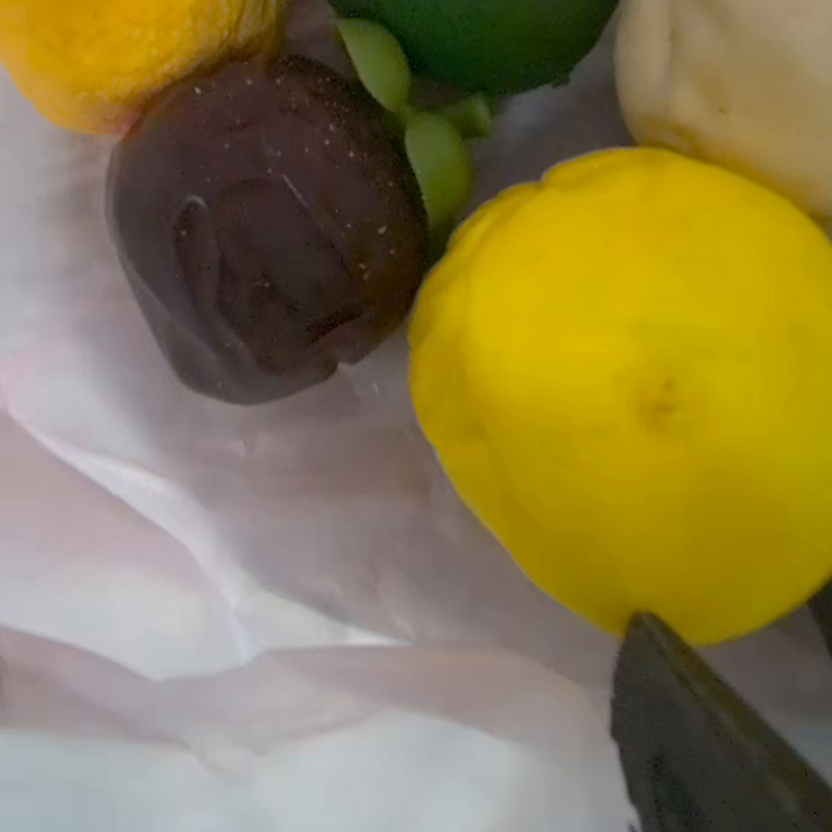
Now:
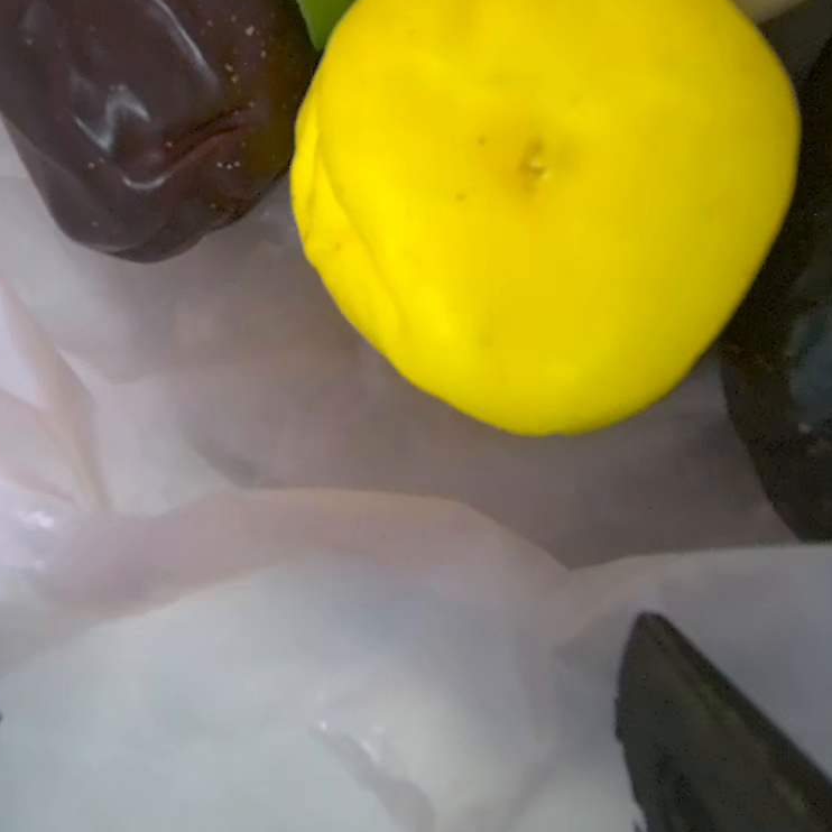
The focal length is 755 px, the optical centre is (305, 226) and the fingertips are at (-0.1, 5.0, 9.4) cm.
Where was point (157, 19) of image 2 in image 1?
[303, 222]
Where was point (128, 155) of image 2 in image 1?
[262, 334]
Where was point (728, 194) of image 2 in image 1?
out of view
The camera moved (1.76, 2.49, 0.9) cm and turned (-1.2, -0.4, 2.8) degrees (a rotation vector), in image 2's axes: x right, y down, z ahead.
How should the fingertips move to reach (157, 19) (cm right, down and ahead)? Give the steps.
In image 1: (303, 222)
Lens distortion: small
Without the rotation = (303, 222) rotated by (1.2, 0.4, -2.8) degrees = (308, 206)
Disparity in y = 206 - 19 = 187 px
Pixels from centre = 206 - 226 = -20 px
Depth = (focal length * move down - pixels from centre * move ahead) / disparity = (755 * 2.49 - (-20) * 0.9) / 187 = (1879.95 - (-18)) / 187 = 1897.95 / 187 = 10.1 cm
Right of the camera ~ -2.0 cm
Down from the camera ~ -2.6 cm
Offset = (right, down, depth) - fingertips = (-2.0, -2.6, 10.1) - (-0.1, 5.0, 9.4) = (-1.9, -7.6, 0.7) cm
Between the fingers? no
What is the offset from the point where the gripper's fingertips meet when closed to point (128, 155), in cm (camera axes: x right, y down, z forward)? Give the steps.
In image 1: (262, 334)
Lens distortion: small
Without the rotation = (262, 334) rotated by (1.2, 0.4, -2.8) degrees = (272, 320)
Disparity in y = 320 - 155 = 165 px
Pixels from centre = 320 - 226 = 94 px
Depth = (focal length * move down - pixels from centre * move ahead) / disparity = (755 * 2.49 - 94 * 0.9) / 165 = (1879.95 - 84.6) / 165 = 1795.35 / 165 = 10.9 cm
Right of the camera = (x - centre x) * depth / focal length = (128 - 305) * 10.9 / 755 = -2.6 cm
Down from the camera = (y - centre y) * depth / focal length = (155 - 226) * 10.9 / 755 = -1.0 cm
Offset = (right, down, depth) - fingertips = (-2.6, -1.0, 10.9) - (-0.1, 5.0, 9.4) = (-2.5, -6.0, 1.5) cm
Between the fingers? no
